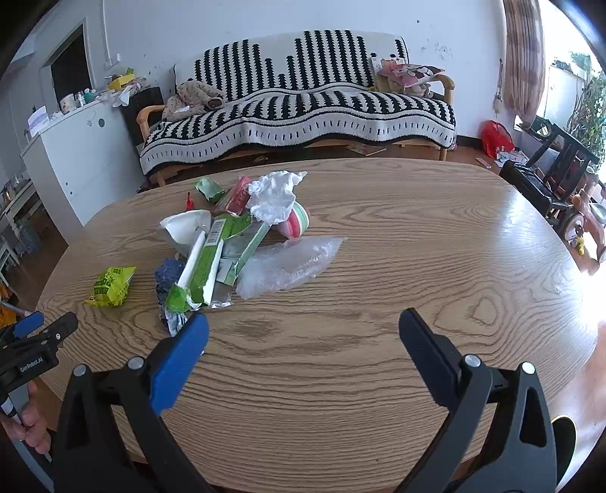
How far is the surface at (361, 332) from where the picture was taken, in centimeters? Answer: 21.4 cm from the camera.
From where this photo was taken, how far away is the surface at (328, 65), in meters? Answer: Somewhere near 1.134 m.
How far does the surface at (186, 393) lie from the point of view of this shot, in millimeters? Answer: Maybe 175 mm.
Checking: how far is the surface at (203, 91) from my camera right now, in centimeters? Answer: Close to 110.9 cm.
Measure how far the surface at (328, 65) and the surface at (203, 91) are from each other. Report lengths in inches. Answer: Straight line: 31.8 in.
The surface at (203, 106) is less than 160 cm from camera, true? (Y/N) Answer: Y
